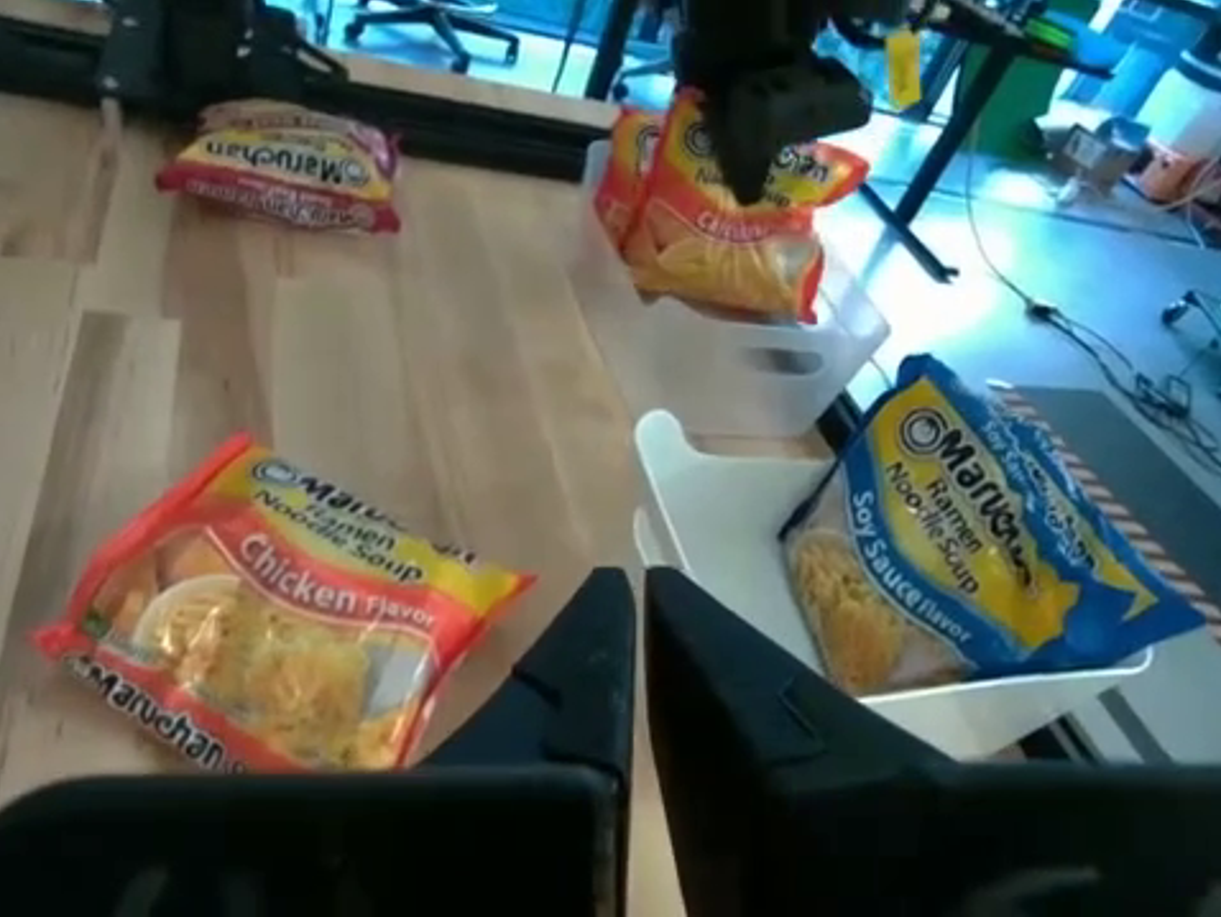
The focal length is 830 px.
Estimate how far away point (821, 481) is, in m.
0.40
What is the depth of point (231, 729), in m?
0.26
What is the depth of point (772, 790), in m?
0.06
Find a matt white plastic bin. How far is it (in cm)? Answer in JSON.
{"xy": [719, 499], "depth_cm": 38.8}
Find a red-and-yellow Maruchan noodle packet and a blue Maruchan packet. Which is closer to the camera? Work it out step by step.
Red-and-yellow Maruchan noodle packet: pixel (272, 624), depth ≈ 27.4 cm
Blue Maruchan packet: pixel (969, 575), depth ≈ 31.9 cm
Compare the depths: 27.4 < 31.9
Answer: red-and-yellow Maruchan noodle packet
